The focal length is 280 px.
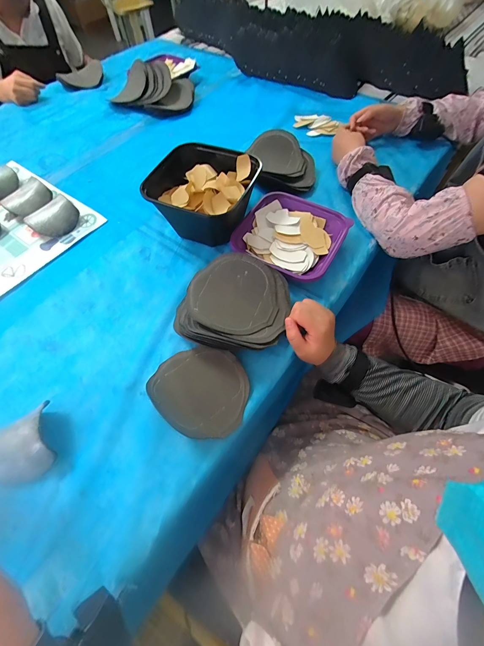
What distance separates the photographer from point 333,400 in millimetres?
498

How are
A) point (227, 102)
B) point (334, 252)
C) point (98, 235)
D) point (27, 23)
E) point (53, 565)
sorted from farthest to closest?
point (27, 23), point (227, 102), point (98, 235), point (334, 252), point (53, 565)

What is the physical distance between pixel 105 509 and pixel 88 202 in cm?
60.2

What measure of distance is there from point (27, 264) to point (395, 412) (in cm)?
71.4

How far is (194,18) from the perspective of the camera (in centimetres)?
104.5

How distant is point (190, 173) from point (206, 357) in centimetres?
34.3

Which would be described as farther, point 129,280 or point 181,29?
point 181,29

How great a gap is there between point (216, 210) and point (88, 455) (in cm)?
42.9

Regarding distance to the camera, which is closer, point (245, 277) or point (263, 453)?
point (245, 277)

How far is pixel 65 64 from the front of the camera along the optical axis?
3.725 feet

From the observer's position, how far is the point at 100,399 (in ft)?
1.369

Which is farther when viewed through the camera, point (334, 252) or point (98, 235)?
point (98, 235)

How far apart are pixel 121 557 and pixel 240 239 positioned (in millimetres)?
498

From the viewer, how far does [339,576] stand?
21.6 centimetres

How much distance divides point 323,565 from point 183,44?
1586 mm

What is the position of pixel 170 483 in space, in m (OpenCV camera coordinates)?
(-0.092, 0.207, 0.363)

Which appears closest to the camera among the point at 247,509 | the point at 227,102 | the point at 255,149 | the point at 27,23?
the point at 247,509

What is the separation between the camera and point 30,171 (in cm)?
70.7

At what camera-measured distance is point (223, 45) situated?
3.363 ft

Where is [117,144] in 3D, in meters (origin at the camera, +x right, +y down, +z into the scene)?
(-0.331, -0.471, 0.746)

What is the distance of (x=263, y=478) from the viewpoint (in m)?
0.484

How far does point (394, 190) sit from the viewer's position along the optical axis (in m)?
0.525

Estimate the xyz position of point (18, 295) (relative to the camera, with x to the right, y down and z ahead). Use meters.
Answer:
(-0.410, -0.050, 0.517)
